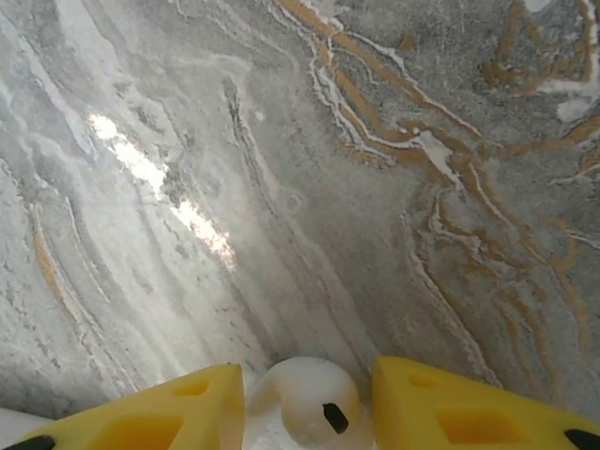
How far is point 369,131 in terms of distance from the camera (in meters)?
0.083

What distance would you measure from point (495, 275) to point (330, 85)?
44 millimetres

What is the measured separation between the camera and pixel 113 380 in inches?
4.41

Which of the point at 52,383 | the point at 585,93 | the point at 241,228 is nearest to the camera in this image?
the point at 585,93

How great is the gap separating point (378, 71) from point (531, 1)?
2.5 centimetres

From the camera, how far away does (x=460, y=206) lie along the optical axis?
83 mm

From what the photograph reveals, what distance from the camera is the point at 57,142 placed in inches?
3.87

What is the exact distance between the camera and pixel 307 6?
7.9 centimetres

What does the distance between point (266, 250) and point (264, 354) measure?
0.023 meters

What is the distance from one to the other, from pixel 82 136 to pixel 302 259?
0.168 feet

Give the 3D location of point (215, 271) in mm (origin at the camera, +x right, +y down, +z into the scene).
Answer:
(-17, 9, 98)

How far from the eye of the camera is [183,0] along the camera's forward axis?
84mm

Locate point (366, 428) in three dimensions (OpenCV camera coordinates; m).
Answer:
(0.013, 0.040, 0.097)

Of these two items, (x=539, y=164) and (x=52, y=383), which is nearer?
(x=539, y=164)

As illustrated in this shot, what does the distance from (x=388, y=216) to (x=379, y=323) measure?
0.069ft

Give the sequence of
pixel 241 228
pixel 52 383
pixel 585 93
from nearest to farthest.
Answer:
pixel 585 93 → pixel 241 228 → pixel 52 383

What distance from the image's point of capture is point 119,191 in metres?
0.098

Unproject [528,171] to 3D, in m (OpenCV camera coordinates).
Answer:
(0.038, -0.009, 0.078)

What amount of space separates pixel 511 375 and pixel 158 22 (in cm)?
9.2

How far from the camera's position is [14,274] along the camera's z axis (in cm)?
11.1

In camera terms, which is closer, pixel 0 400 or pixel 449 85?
pixel 449 85

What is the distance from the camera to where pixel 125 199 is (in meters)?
0.098

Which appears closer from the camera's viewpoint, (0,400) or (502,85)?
(502,85)
